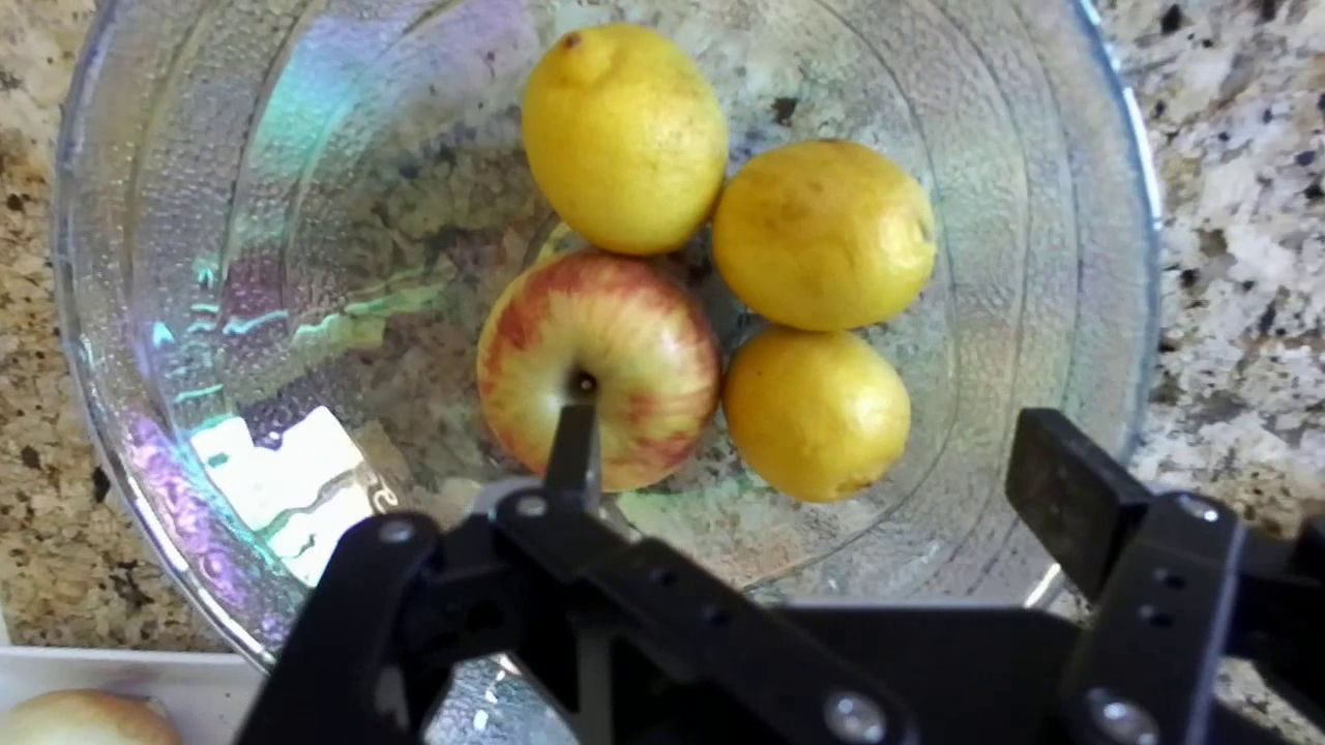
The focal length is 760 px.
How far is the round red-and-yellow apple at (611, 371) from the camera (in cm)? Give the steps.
Real span ~ 7.8 cm
Opposite edges: (481, 338), (717, 398)
Span in the image = sqrt((717 - 481)**2 + (398 - 338)**2) = 244 px
Distance from the camera = focal length * real span / span in the image = 760 * 7.8 / 244 = 24.3 cm
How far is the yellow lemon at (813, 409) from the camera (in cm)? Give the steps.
Real span ~ 5.9 cm
Opposite edges: (744, 344), (882, 474)
Span in the image = sqrt((882 - 744)**2 + (474 - 344)**2) = 190 px
Distance from the camera = focal length * real span / span in the image = 760 * 5.9 / 190 = 23.6 cm
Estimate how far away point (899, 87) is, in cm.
22.5
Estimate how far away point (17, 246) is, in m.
0.329
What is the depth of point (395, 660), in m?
0.086
